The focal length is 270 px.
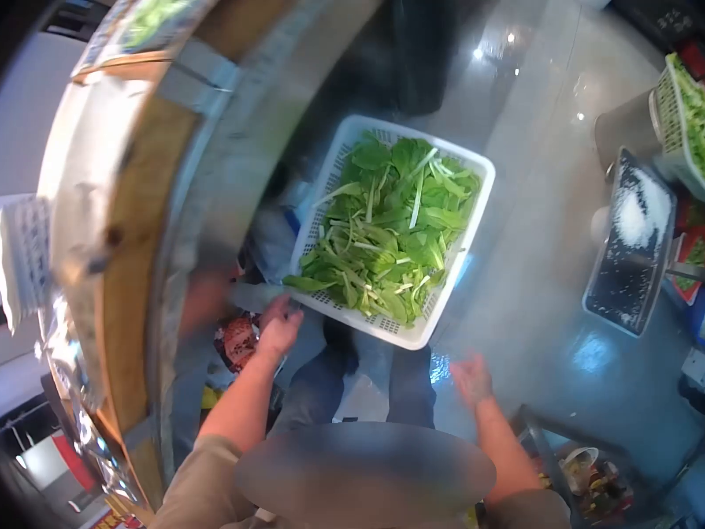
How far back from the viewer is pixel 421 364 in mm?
834

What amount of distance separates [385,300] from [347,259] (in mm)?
152

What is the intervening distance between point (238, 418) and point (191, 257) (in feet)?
0.757

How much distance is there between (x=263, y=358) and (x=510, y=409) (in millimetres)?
1216

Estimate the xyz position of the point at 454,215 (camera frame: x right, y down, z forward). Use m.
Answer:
(0.249, -0.121, 0.628)

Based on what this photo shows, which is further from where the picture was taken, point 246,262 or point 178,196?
point 246,262

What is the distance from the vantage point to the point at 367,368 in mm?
1101

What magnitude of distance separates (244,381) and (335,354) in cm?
60.7

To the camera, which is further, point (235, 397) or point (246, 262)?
point (246, 262)

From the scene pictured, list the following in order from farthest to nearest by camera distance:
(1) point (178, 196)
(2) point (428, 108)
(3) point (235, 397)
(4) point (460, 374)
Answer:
(2) point (428, 108), (4) point (460, 374), (3) point (235, 397), (1) point (178, 196)

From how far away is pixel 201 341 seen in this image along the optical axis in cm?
42.3

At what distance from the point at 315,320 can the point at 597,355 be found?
140.4cm

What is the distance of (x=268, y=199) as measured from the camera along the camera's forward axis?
0.774m

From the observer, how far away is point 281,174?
2.385ft

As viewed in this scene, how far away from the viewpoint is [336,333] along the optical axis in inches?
40.95

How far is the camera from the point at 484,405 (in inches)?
15.22

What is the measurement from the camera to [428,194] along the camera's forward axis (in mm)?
636

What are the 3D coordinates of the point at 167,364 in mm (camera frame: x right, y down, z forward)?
(-284, 146, 322)

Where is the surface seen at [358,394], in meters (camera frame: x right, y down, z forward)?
(0.019, 0.585, 1.131)

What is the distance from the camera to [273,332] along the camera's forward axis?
1.482 feet

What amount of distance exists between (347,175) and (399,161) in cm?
14.0

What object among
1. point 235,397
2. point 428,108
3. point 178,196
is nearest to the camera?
point 178,196
